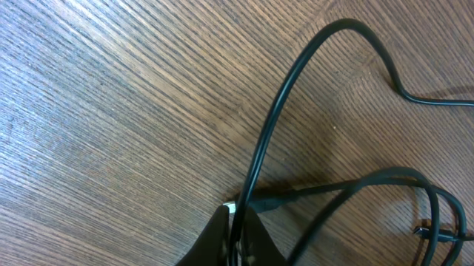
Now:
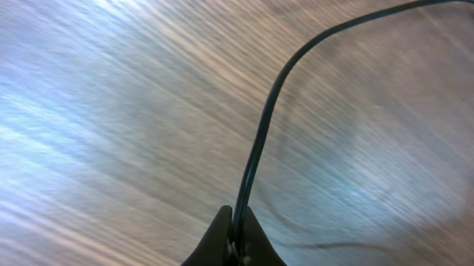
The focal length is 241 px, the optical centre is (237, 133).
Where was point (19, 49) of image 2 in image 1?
out of view
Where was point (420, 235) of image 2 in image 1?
out of view
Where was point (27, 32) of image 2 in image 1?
out of view
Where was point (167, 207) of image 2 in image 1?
[70, 238]
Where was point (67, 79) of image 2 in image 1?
out of view
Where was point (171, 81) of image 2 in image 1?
[72, 79]
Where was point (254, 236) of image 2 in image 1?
on the gripper
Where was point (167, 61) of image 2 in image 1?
[66, 51]
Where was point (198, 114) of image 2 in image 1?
[112, 124]
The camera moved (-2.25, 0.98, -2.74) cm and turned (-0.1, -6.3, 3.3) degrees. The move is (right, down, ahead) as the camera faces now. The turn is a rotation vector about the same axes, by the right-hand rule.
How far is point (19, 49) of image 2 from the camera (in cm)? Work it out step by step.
Match in image 1: out of view, so can't triangulate
Depth by eye: about 12.4 cm
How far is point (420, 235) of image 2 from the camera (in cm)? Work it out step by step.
Match in image 1: out of view, so can't triangulate
Depth by eye: about 18.8 cm
